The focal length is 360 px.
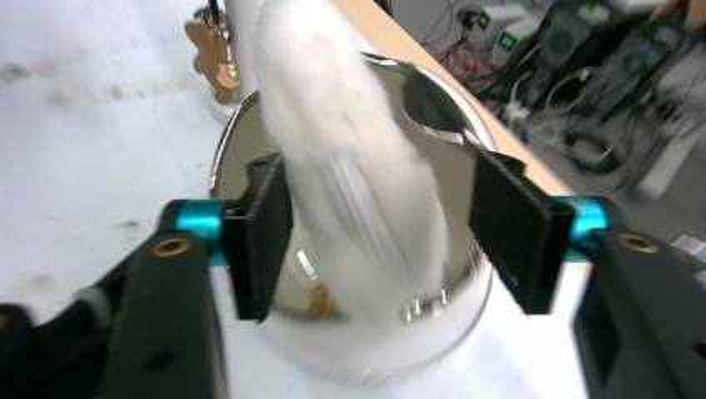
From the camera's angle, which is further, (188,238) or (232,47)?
(232,47)

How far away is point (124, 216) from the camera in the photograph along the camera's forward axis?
0.723 ft

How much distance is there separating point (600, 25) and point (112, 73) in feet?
4.464

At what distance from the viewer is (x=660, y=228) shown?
116.7 centimetres

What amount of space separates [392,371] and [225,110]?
0.684 feet

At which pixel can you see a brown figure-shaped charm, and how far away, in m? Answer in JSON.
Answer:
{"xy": [210, 50], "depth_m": 0.235}

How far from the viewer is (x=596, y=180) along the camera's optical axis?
127.0cm

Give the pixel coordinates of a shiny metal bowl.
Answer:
(450, 108)

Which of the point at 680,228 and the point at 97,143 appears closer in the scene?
the point at 97,143

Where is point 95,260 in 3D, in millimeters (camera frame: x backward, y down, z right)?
(-204, 35, -146)

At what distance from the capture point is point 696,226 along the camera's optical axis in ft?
3.934

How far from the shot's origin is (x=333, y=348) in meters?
0.187

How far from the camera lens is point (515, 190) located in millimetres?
89

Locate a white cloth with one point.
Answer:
(358, 167)

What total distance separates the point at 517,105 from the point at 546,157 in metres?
0.240

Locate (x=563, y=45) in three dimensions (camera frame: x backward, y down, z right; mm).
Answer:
(-1206, -516, 709)

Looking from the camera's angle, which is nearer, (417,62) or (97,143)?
(97,143)

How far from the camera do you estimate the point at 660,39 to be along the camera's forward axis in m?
1.170

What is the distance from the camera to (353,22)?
1.258ft

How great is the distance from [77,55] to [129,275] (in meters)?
0.316
